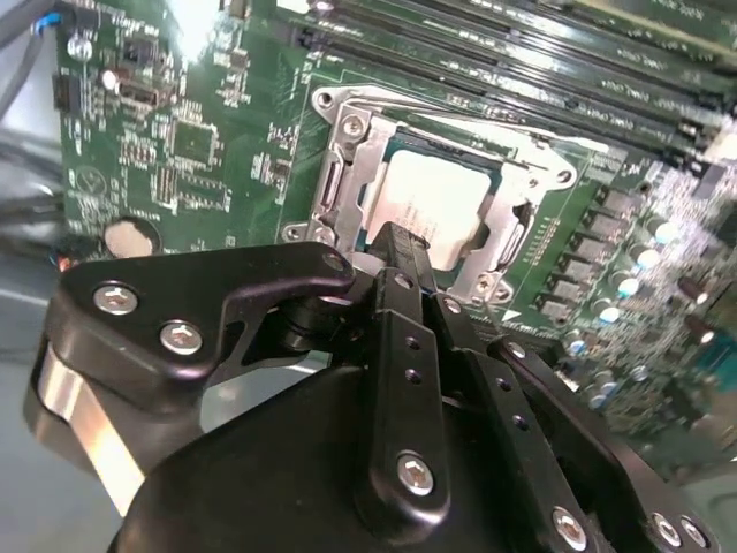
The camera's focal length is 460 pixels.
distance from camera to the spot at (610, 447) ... 0.095 m
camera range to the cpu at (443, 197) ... 0.173 m
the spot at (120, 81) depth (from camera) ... 0.153 m
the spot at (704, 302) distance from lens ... 0.200 m
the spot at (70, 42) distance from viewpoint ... 0.158 m
